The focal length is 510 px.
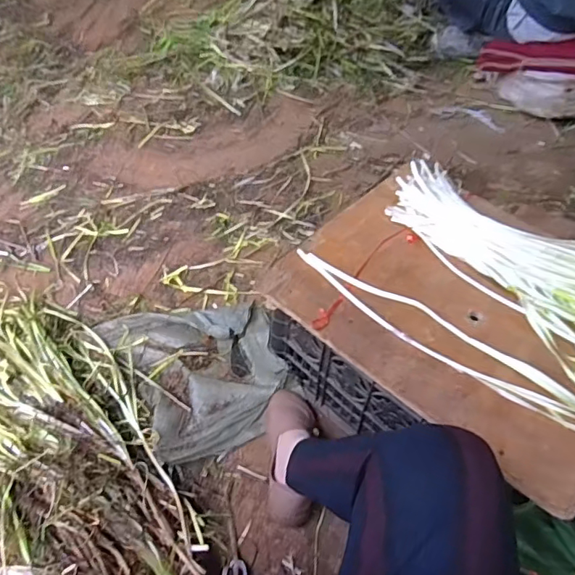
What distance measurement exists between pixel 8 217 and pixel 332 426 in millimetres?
966

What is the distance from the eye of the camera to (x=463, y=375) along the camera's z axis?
0.681 m

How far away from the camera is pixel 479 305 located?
755mm

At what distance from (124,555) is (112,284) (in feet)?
2.046

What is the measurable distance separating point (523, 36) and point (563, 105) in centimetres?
21.3

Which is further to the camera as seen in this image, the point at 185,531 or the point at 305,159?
the point at 305,159

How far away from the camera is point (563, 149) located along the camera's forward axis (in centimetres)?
153.2

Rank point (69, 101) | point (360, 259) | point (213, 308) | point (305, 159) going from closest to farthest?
1. point (360, 259)
2. point (213, 308)
3. point (305, 159)
4. point (69, 101)

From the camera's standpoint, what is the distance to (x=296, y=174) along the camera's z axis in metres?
1.413

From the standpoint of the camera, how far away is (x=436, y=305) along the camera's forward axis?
761 millimetres

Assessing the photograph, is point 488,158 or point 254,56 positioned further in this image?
point 254,56

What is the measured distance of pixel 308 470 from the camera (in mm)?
673

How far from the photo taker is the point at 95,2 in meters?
2.076

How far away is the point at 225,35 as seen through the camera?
172.5 cm

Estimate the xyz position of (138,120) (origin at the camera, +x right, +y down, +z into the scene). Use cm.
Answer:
(-44.6, -48.8, 155.9)

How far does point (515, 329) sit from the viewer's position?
2.397 feet

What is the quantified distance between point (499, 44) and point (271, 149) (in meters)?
0.696

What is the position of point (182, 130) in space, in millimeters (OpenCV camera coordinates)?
(-311, -447, 1536)

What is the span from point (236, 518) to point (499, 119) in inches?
52.82

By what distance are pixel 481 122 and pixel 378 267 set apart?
99.1 cm

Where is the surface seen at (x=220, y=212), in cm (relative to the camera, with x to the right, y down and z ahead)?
(-17.2, -18.0, 129.9)

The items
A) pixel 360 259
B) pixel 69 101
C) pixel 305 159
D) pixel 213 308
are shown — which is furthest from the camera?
pixel 69 101
